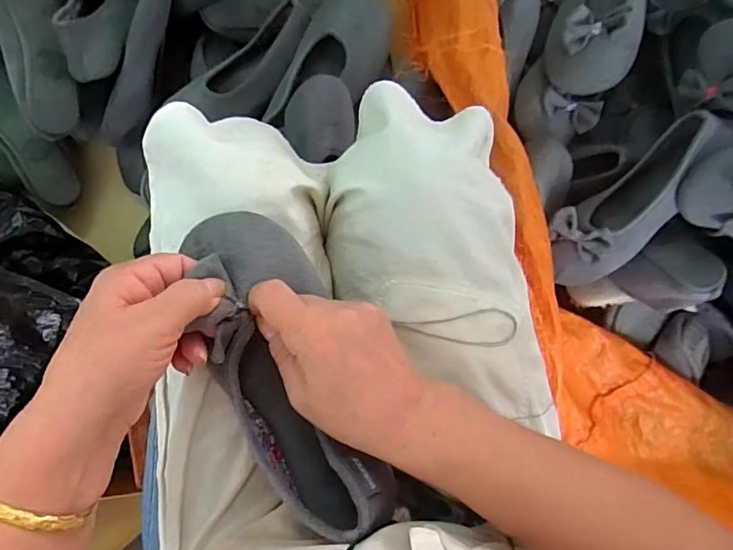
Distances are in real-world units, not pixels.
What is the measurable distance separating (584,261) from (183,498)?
492 mm

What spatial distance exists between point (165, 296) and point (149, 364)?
0.124 ft

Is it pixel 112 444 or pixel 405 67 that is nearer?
pixel 112 444

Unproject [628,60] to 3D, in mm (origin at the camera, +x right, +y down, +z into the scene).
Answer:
(303, -247, 623)

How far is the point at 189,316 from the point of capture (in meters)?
0.274

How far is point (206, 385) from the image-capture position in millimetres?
345

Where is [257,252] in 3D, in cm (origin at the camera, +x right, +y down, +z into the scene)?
(-7.0, -1.3, 31.6)

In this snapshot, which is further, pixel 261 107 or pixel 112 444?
pixel 261 107

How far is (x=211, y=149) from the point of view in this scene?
13.38 inches

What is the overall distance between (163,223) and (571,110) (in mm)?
526

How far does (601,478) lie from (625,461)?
0.485 m

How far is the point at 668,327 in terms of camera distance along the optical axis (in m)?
0.683

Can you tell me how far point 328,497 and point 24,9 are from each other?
0.661 metres

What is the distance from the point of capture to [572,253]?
60.7cm

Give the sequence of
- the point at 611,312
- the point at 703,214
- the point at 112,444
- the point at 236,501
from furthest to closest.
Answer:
the point at 611,312 > the point at 703,214 > the point at 236,501 > the point at 112,444

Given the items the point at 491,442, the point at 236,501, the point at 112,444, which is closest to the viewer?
the point at 112,444

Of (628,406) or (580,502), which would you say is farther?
(628,406)

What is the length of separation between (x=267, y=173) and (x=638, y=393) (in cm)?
57.2

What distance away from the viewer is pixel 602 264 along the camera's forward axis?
0.601 metres

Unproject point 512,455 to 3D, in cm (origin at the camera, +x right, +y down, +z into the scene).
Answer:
(8.5, 10.8, 29.8)

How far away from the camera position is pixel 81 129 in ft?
2.169

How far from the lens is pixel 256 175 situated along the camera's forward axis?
1.143 ft

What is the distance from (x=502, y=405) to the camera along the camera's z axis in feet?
1.203
